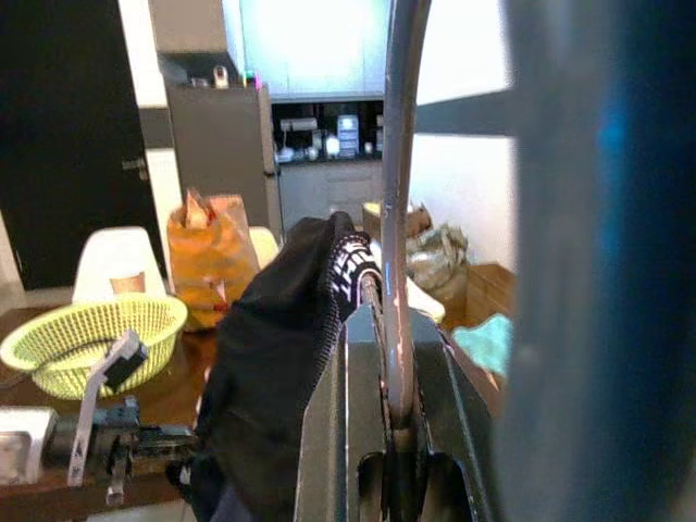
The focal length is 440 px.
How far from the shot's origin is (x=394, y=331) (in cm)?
7.4

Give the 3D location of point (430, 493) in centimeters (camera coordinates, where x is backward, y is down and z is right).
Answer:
(-6.6, 3.6, 1.3)

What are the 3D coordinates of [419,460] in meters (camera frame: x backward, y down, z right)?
(-0.067, 0.032, 0.011)

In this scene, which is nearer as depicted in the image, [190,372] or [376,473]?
[376,473]

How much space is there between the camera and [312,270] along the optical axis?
0.687ft

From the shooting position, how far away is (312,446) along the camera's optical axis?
64 millimetres

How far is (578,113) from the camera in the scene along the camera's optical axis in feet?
0.16

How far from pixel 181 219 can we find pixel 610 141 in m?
0.97

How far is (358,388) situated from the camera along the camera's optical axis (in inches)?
2.79

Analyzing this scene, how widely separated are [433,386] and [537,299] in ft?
0.07

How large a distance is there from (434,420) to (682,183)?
0.147ft

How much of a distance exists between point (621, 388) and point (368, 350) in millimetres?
39

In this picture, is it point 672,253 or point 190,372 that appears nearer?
point 672,253

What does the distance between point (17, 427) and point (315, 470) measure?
0.44m

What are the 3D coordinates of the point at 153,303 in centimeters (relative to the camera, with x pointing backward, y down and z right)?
(-94.5, 10.7, -41.0)

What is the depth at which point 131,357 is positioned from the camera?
15.59 inches

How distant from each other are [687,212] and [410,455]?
50mm

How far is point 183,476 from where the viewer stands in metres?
0.55

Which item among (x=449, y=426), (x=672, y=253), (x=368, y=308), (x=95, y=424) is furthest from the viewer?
(x=95, y=424)

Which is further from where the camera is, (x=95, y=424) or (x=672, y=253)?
(x=95, y=424)

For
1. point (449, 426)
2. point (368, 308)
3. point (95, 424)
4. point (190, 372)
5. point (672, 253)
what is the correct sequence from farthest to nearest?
point (190, 372) > point (95, 424) > point (368, 308) > point (449, 426) > point (672, 253)

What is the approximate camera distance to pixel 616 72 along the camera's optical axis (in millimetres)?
43

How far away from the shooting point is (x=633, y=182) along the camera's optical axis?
45 mm
